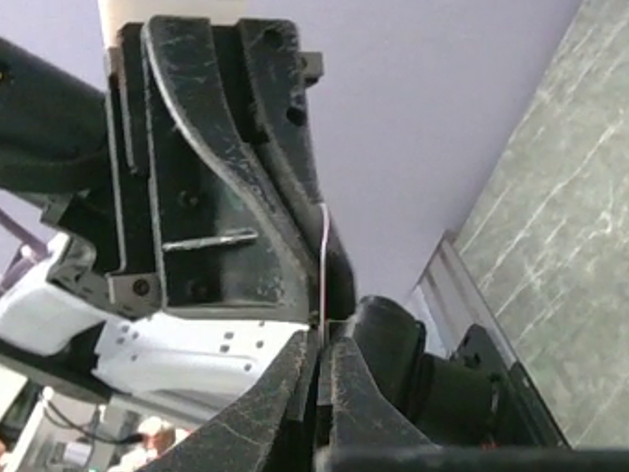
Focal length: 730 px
d(pixel (561, 319), pixel (341, 250)) (inches) ... 14.1
pixel (415, 106) range from camera (inches) ... 29.5
pixel (561, 319) range from camera (inches) ... 19.9
pixel (254, 278) to pixel (267, 252) dist (inches) ... 0.6
foreground pick, pixel (522, 119) vs pixel (254, 278) ... pixel (254, 278)
